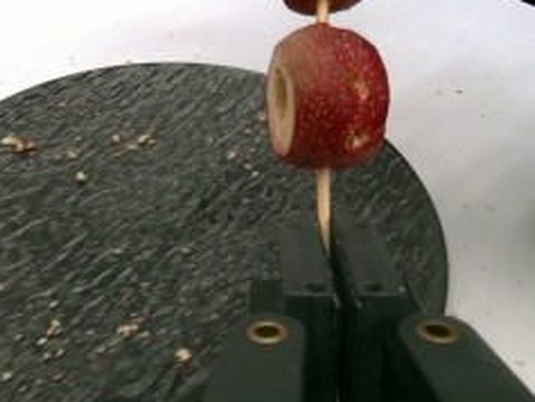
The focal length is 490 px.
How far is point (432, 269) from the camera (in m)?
0.184
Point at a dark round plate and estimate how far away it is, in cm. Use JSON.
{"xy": [64, 256], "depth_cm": 18.3}
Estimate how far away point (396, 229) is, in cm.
20.1
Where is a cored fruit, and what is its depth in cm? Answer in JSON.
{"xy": [328, 84], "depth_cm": 8.1}
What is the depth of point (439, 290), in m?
0.177
